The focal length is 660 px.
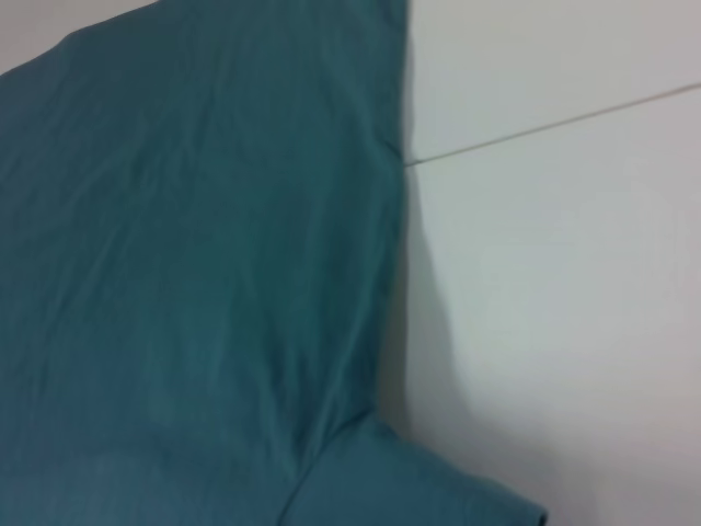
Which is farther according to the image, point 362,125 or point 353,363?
point 362,125

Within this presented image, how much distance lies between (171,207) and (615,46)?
292 mm

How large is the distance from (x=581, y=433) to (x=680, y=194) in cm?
11.5

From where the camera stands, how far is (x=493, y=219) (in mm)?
331

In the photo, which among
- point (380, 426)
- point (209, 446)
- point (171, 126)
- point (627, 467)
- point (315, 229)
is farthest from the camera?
point (171, 126)

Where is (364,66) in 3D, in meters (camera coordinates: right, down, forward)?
(0.005, -0.132, 0.441)

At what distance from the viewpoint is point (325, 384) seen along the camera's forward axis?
0.316 metres

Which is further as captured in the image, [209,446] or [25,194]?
[25,194]

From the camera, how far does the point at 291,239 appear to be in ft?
1.260

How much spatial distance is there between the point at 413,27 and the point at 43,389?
0.330 metres

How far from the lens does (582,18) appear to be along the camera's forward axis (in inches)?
14.72

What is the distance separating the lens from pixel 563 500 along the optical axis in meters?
0.251

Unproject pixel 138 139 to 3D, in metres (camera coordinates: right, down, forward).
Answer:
(-0.171, -0.099, 0.522)

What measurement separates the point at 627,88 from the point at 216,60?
32.4cm

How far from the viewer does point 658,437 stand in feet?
0.811

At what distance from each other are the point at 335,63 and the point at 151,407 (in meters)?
0.254

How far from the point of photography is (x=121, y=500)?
34.2 centimetres

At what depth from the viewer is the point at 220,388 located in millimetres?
348

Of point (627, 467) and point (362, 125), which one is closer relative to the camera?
point (627, 467)

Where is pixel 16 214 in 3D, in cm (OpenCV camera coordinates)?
(-27.7, -4.2, 54.6)

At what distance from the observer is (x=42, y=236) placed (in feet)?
1.678

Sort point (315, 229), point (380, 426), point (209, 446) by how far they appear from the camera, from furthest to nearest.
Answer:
point (315, 229) > point (209, 446) > point (380, 426)

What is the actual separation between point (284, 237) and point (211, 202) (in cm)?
7.8
